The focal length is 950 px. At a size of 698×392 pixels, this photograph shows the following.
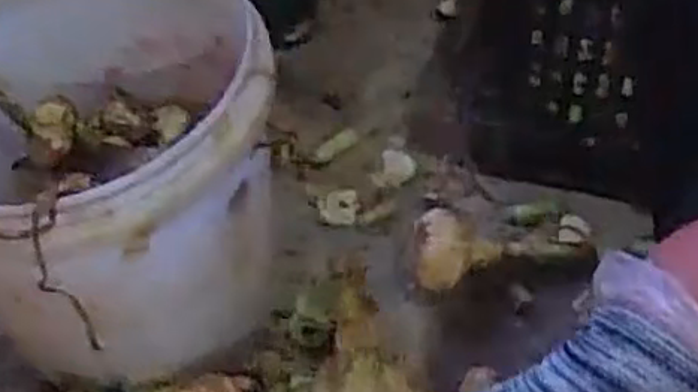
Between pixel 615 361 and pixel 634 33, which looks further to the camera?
pixel 634 33

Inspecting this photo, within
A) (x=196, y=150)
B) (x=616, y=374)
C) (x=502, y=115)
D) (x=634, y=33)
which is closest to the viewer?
(x=616, y=374)

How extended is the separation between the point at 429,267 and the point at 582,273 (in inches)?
5.25

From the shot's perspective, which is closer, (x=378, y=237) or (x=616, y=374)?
(x=616, y=374)

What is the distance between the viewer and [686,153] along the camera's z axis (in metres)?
0.79

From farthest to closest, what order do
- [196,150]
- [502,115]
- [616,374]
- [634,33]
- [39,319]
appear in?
[502,115] → [634,33] → [39,319] → [196,150] → [616,374]

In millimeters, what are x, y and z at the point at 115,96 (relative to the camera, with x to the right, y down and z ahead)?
(-192, -82, 780)

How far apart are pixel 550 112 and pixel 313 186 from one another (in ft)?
0.73

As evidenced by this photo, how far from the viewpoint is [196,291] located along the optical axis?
0.64 meters

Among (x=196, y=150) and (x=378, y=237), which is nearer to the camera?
(x=196, y=150)

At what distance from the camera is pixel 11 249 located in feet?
1.75

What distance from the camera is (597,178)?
2.683 ft

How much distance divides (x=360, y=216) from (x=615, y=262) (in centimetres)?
55.2

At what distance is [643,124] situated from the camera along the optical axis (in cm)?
77.6

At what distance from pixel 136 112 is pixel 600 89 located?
1.224ft

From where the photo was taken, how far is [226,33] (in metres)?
0.71

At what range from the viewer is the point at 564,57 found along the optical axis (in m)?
0.74

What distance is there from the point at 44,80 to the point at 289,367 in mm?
311

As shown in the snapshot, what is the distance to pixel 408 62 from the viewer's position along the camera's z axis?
100.9 centimetres

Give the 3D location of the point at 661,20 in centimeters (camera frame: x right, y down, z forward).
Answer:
(23.5, -13.2, 70.7)

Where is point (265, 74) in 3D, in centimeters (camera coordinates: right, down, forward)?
(-5.2, -7.6, 58.9)

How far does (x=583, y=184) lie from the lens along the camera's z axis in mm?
823

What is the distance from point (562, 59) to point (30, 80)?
433 millimetres
